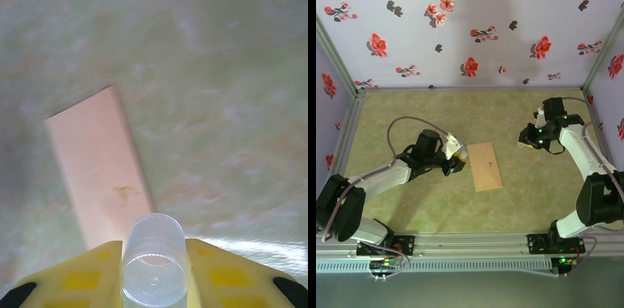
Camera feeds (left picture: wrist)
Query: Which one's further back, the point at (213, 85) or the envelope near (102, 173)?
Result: The envelope near (102, 173)
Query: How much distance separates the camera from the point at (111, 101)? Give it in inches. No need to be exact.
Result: 10 in
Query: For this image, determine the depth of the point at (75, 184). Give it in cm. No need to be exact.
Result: 30 cm
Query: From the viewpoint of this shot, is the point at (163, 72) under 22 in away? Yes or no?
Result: Yes
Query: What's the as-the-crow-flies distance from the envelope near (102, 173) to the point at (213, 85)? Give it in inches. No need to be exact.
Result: 6 in
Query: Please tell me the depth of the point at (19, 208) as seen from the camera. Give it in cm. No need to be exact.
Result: 37 cm
